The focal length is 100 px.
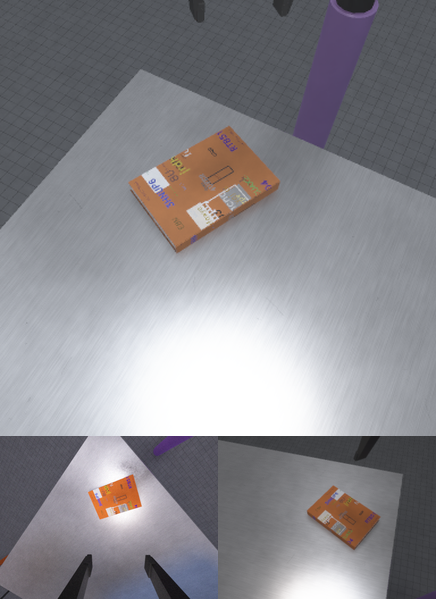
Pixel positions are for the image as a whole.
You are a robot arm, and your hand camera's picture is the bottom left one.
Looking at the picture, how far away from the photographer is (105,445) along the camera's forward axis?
34.6 centimetres

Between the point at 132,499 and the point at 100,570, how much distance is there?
1.464 ft

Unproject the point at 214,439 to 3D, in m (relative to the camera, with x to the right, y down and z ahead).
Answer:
(0.977, -0.722, 0.936)

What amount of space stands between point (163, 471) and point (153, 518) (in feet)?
3.004

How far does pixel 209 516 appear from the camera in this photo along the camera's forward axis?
1.199 m

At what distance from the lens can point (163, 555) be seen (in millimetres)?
487

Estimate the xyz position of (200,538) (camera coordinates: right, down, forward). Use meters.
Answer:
(0.389, 0.087, 0.430)

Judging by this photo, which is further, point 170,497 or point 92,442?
point 170,497

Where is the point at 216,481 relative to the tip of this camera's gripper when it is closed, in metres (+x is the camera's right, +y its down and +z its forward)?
(1.112, -0.436, 0.926)

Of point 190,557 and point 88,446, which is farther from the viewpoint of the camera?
point 190,557

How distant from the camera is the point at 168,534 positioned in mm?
442

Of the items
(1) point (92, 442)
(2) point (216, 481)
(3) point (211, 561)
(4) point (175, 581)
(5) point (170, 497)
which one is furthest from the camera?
(2) point (216, 481)

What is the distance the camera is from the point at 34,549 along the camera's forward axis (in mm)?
580

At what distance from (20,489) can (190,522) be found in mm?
1847

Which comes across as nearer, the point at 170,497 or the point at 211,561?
the point at 170,497

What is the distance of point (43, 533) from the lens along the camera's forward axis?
1.730ft

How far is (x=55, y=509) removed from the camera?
46.4 cm

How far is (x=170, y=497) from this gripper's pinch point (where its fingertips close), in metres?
0.361

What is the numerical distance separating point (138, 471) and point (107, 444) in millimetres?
137

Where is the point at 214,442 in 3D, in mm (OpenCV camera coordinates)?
(983, -700, 944)

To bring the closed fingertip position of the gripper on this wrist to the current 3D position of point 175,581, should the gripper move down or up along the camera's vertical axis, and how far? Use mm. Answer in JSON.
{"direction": "down", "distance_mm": 285}

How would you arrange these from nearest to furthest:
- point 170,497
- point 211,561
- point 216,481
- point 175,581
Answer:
point 170,497 → point 211,561 → point 175,581 → point 216,481

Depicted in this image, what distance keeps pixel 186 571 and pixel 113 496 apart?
0.523 meters

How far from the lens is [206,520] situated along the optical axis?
1.221 m

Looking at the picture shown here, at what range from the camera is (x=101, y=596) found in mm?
671

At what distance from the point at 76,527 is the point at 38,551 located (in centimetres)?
29.9

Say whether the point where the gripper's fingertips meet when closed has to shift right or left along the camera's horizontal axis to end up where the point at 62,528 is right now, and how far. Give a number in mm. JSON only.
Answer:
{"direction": "left", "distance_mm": 242}
